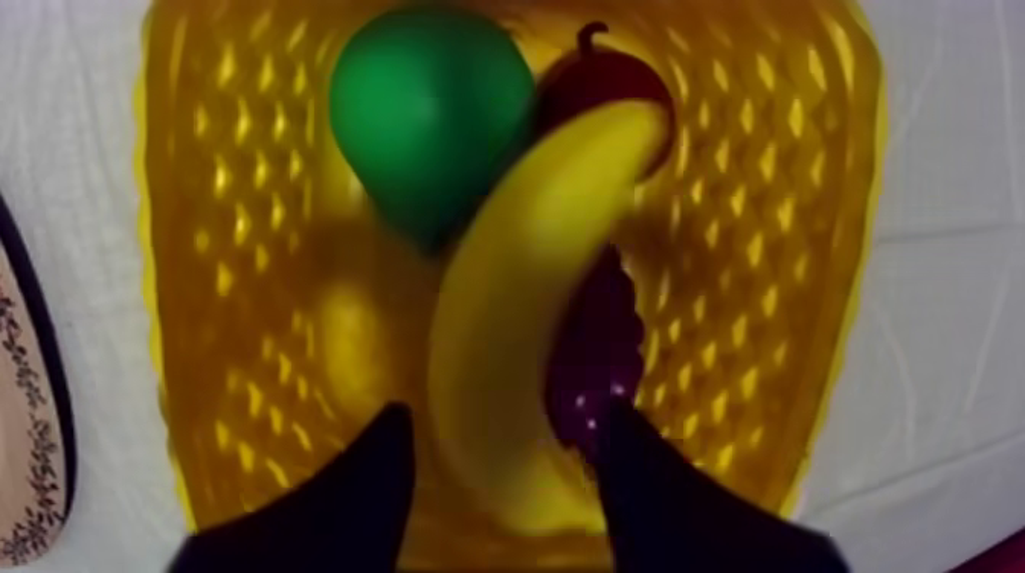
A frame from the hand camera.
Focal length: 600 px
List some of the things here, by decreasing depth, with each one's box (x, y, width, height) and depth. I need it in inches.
1. yellow plastic basket: [139, 0, 746, 570]; 7.3 in
2. red toy cherry: [535, 21, 141, 154]; 7.0 in
3. green toy pear: [329, 3, 205, 250]; 6.1 in

